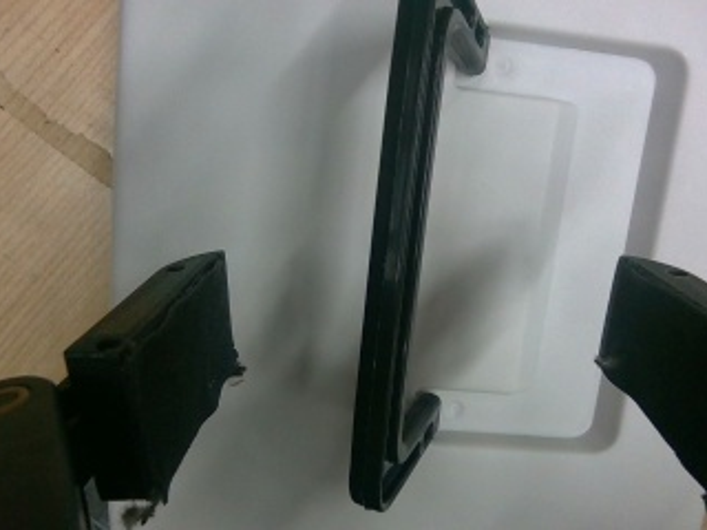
(1) Tell me how much more distant the point at x=248, y=350 is than the lid handle at x=403, y=255. Give it in cm.
Solution: about 4.8 cm
(2) So how far is the lid handle at x=403, y=255 from the point at x=248, y=350? Give it in cm.
Solution: about 6.6 cm
(3) Need depth of the point at x=370, y=162 from the camera. Give it in cm.
Solution: about 12.6 cm
